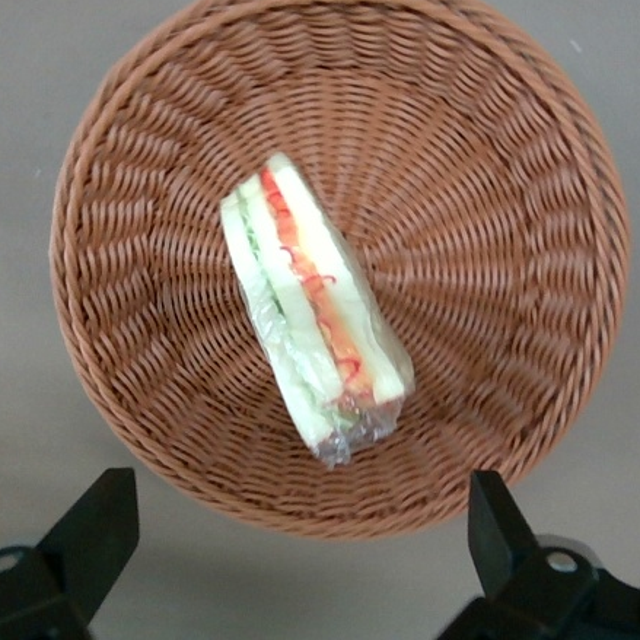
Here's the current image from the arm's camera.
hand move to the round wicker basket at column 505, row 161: 9.8 centimeters right, 10.1 centimeters up and 16.5 centimeters forward.
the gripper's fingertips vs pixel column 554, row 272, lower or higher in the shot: Lower.
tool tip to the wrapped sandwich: 9.2 centimeters.
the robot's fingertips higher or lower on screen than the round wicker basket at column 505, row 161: Lower.
